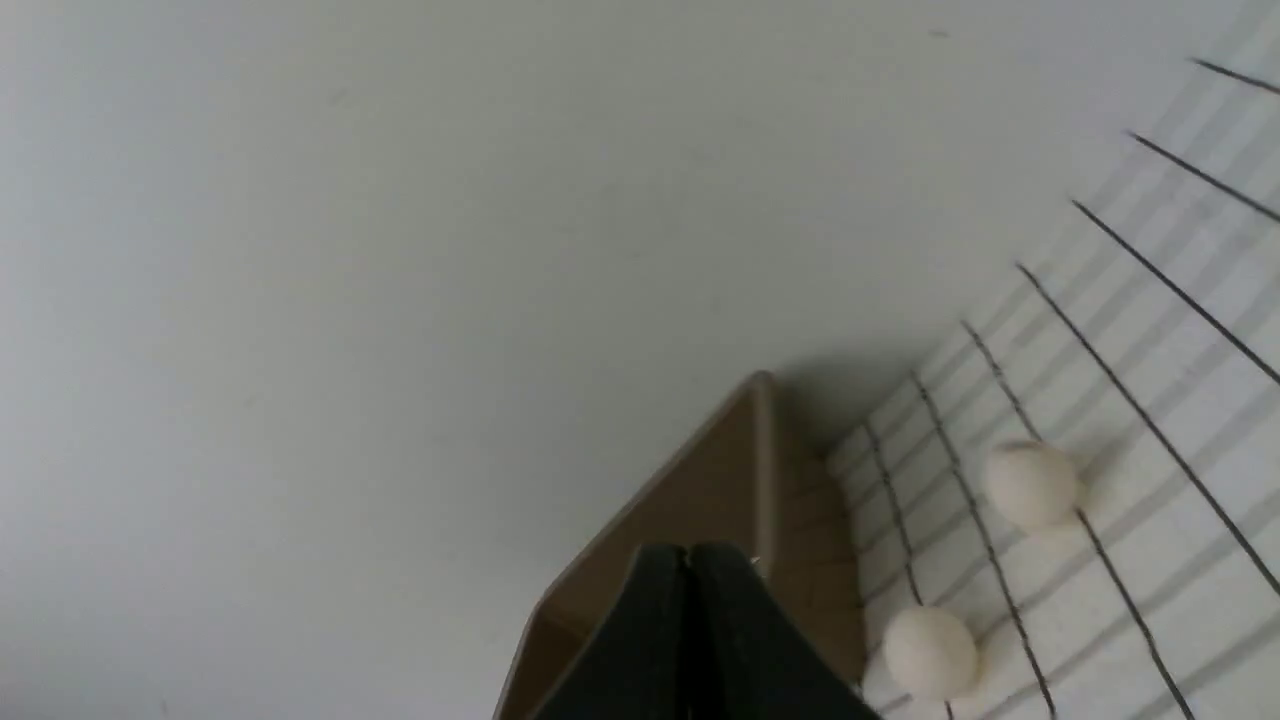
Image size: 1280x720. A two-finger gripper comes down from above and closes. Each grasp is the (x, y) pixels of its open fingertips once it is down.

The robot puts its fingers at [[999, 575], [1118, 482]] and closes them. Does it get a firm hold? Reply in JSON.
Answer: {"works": false, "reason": "misses"}

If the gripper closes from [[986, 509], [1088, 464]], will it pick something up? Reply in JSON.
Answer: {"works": true}

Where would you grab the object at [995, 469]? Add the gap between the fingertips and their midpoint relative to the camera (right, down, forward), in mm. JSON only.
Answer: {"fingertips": [[977, 521], [1086, 434]], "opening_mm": 74, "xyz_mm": [197, 55, 483]}

